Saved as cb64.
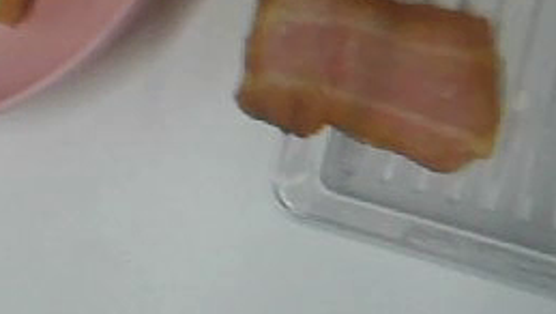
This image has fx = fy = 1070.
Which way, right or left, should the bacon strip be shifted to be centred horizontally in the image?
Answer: left
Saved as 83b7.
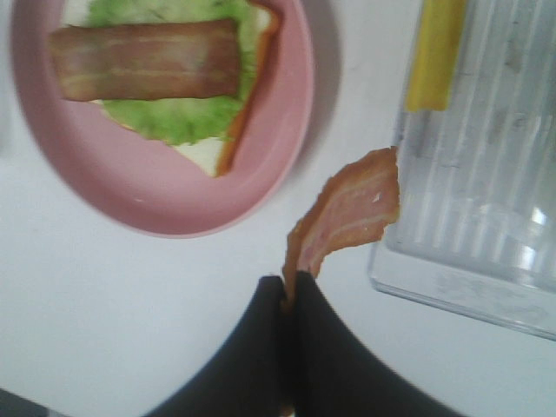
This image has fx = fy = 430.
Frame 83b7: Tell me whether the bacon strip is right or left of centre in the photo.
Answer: left
